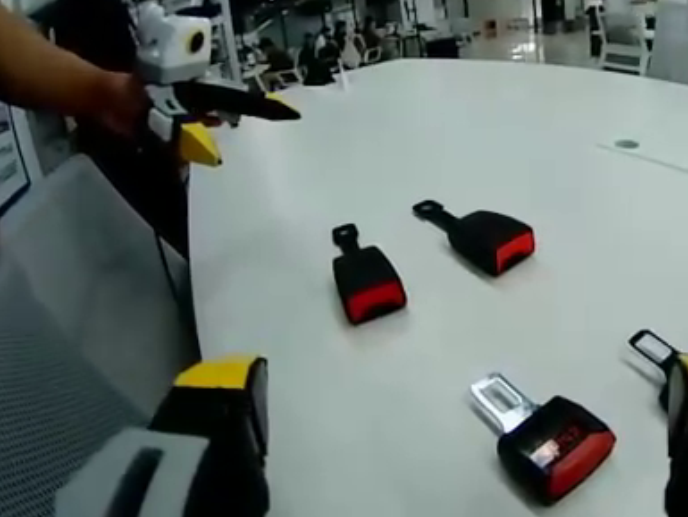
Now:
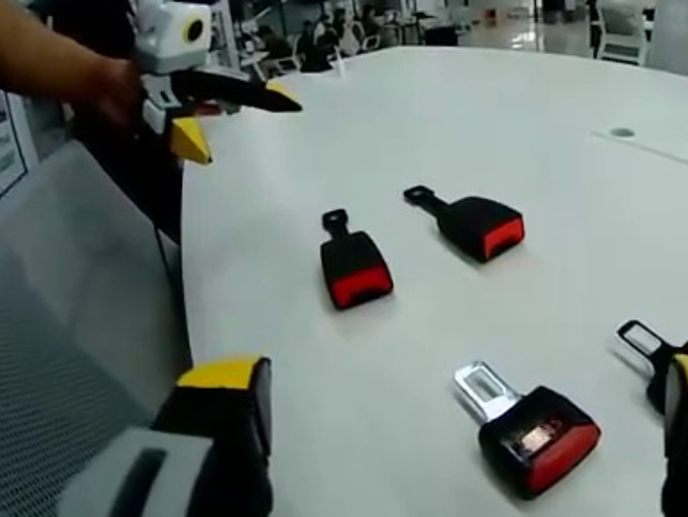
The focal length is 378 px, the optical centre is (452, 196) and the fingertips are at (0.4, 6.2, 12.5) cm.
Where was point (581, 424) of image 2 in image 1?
[597, 432]
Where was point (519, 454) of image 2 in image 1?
[538, 462]
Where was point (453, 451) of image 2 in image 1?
[469, 461]
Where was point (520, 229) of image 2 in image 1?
[531, 243]
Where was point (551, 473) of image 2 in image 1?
[569, 480]
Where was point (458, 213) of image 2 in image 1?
[468, 227]
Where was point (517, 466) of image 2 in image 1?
[537, 473]
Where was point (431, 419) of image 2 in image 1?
[446, 430]
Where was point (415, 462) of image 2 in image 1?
[433, 472]
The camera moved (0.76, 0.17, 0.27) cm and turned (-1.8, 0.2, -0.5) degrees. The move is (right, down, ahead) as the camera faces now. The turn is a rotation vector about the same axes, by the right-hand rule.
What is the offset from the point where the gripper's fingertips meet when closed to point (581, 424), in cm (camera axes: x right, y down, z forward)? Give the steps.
Same point in image 1: (597, 432)
Lens distortion: too large to triangulate
Estimated depth ≈ 15.0 cm
Right of the camera ≈ 6.2 cm
Down from the camera ≈ 11.0 cm
From the fingertips = (right, down, depth) − fingertips = (6.2, 11.0, 15.0) − (0.4, 6.2, 12.5) = (5.8, 4.8, 2.5) cm
Would the fingertips close on that exact spot? no
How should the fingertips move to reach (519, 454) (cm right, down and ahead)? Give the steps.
Same point in image 1: (538, 462)
Lens distortion: too large to triangulate
Estimated depth ≈ 14.3 cm
Right of the camera ≈ 3.1 cm
Down from the camera ≈ 11.9 cm
From the fingertips = (right, down, depth) − fingertips = (3.1, 11.9, 14.3) − (0.4, 6.2, 12.5) = (2.7, 5.7, 1.8) cm
Would the fingertips close on that exact spot? no
